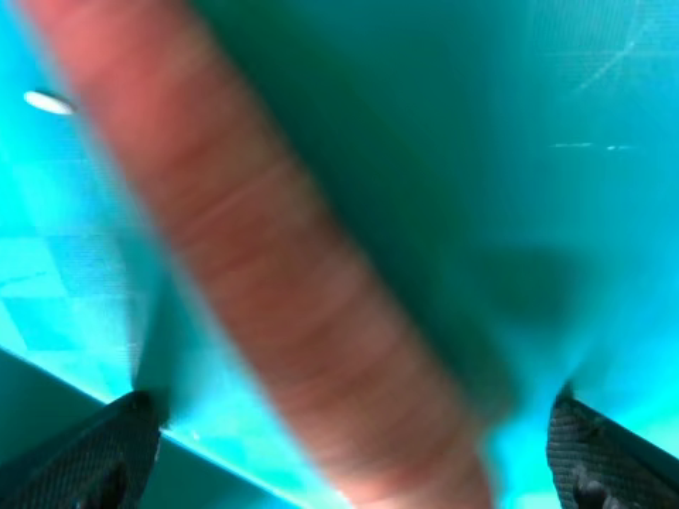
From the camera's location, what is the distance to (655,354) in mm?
84

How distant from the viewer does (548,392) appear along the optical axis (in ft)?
0.294

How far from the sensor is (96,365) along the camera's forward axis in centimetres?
9.1

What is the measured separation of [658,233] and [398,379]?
4.9 cm

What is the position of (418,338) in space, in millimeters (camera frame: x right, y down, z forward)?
(14, 15, 82)

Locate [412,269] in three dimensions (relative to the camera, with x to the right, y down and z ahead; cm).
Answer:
(1.2, 0.3, 7.7)

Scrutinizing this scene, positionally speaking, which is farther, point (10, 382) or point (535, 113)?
point (10, 382)

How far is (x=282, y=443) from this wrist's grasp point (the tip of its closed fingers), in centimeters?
1.7

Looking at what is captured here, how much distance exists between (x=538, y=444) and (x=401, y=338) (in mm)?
46

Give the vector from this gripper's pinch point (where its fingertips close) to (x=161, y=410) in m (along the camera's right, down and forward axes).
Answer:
(-0.040, -0.001, 0.002)

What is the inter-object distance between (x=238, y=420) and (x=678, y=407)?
9.1 centimetres

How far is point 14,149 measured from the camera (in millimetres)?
69

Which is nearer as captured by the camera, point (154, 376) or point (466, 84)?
point (466, 84)

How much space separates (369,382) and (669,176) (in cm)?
5.7

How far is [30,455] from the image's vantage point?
6.7 cm

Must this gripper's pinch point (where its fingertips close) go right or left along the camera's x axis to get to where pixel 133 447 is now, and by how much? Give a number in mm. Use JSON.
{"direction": "left", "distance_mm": 41}

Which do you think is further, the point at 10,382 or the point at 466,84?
the point at 10,382

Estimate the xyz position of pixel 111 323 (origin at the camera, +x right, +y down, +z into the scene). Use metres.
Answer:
(-0.042, 0.013, 0.086)

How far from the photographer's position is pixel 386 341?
0.252ft

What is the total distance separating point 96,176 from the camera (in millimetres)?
70

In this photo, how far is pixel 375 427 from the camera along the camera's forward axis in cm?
7.9

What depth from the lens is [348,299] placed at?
7.3 centimetres
